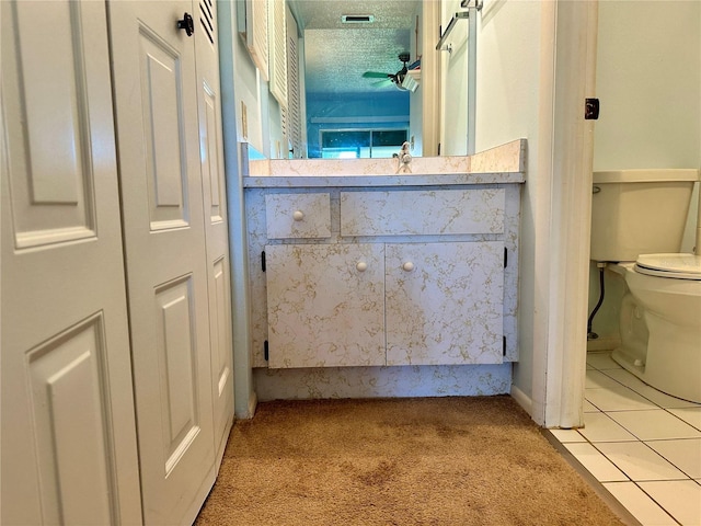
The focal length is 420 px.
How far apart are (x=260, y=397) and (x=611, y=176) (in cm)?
172

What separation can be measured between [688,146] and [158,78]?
2295 mm

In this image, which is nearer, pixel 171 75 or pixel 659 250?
pixel 171 75

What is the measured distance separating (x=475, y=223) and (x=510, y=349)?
1.59 ft

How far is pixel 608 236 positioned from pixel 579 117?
83cm

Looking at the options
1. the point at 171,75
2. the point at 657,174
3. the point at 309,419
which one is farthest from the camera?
the point at 657,174

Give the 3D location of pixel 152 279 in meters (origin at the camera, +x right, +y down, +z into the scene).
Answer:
(-0.34, 0.03, 0.73)

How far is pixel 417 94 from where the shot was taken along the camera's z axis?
2.06 metres

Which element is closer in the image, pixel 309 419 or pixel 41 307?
pixel 41 307

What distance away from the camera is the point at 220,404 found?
1191mm

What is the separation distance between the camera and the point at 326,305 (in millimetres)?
1509

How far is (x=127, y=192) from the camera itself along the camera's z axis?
0.65m

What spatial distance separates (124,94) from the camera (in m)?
0.65

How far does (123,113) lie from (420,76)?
1706 mm

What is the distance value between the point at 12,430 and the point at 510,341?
1.48 m

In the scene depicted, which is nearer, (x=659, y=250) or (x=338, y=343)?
(x=338, y=343)

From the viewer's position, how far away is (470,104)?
1.94 m

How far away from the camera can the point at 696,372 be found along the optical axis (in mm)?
1530

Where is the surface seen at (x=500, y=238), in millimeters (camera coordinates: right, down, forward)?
(535, -88, 1521)

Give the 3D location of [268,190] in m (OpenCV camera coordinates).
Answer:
(-0.28, -0.25, 1.48)

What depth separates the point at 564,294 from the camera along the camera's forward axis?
4.36ft

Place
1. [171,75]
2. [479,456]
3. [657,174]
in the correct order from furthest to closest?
1. [657,174]
2. [479,456]
3. [171,75]

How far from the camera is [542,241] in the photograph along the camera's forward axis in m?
1.36
